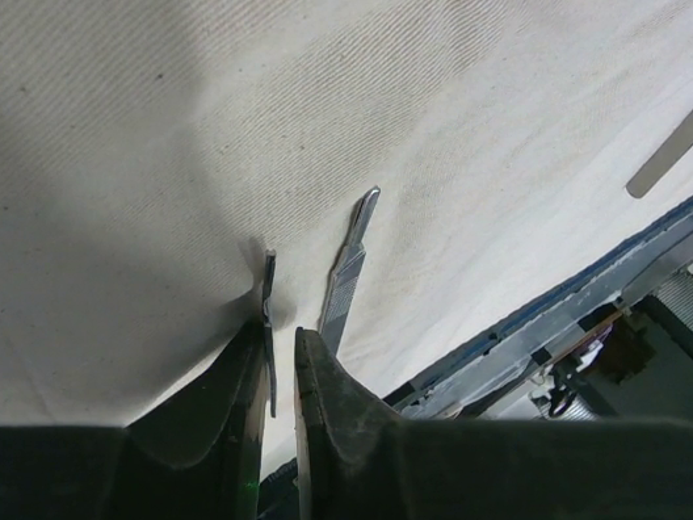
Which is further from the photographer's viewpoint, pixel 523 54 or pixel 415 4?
pixel 523 54

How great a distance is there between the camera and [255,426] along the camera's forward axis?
0.112 metres

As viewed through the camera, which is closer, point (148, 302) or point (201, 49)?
point (201, 49)

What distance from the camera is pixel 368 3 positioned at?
77mm

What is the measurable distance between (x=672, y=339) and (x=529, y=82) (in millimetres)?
5512

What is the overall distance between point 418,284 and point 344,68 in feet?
0.410

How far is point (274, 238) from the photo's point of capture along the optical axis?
112 millimetres

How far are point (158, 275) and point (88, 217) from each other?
0.023m

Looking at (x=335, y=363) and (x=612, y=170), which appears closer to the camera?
(x=335, y=363)

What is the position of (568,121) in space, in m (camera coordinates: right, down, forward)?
(0.062, -0.039, 0.167)

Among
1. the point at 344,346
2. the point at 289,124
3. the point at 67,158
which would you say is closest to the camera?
the point at 67,158

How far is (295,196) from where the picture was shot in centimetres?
10.4

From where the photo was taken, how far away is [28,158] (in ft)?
0.197

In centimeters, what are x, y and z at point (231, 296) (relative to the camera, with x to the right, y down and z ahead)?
(-2.5, 0.8, 11.9)

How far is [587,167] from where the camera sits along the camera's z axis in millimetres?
222

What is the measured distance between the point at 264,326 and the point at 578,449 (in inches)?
4.24

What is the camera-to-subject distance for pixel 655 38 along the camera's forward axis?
0.513 ft

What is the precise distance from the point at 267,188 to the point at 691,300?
17.585 ft

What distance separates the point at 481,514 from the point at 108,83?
0.055 metres

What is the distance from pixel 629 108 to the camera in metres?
0.193

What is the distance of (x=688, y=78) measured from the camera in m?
0.210

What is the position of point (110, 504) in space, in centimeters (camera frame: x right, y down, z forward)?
(-1.4, 1.5, 3.2)

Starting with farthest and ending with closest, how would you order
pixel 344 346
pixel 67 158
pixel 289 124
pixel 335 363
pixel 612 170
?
pixel 612 170, pixel 344 346, pixel 335 363, pixel 289 124, pixel 67 158
